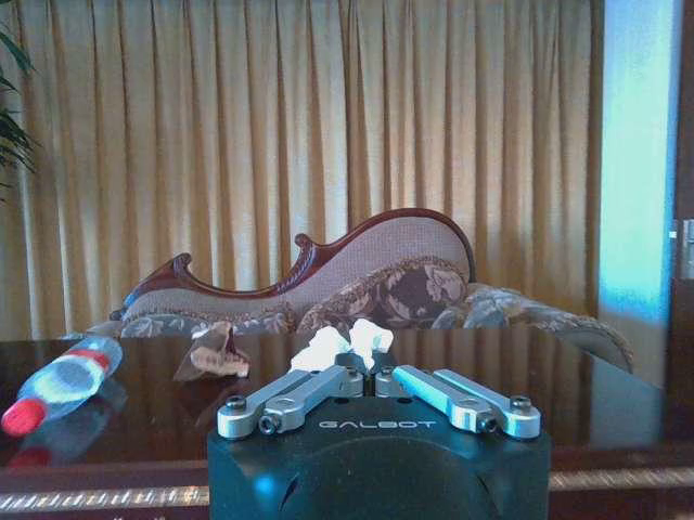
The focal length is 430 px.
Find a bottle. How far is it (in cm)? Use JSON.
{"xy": [73, 376], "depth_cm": 48.7}
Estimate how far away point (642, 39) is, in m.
1.870
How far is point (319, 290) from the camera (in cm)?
195.5
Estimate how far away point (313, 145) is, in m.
2.487
